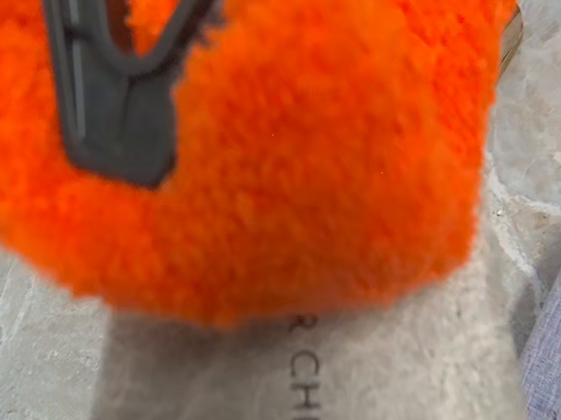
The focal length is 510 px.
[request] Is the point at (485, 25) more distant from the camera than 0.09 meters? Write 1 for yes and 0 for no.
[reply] 0
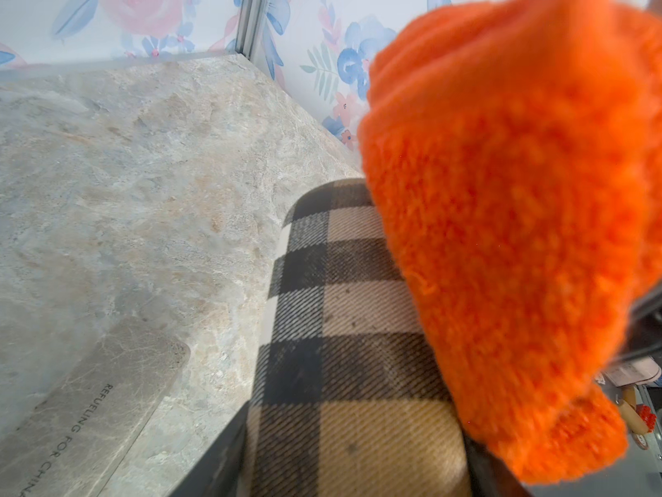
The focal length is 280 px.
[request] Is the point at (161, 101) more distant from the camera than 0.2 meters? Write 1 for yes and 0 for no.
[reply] 1
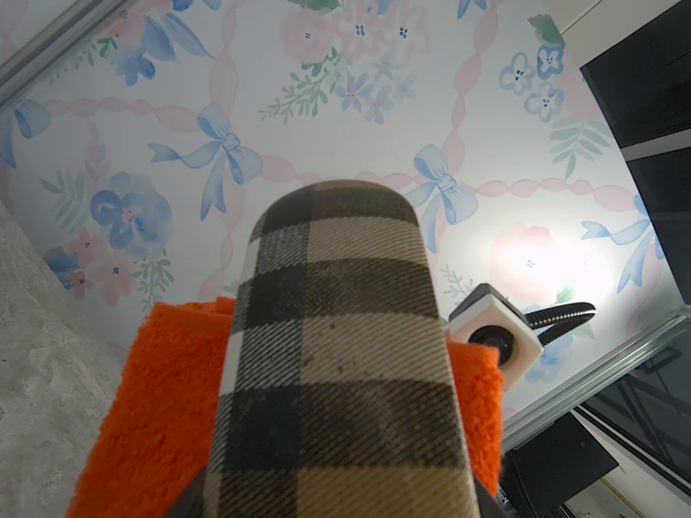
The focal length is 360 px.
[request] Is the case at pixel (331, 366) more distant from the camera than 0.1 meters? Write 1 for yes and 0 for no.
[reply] 0
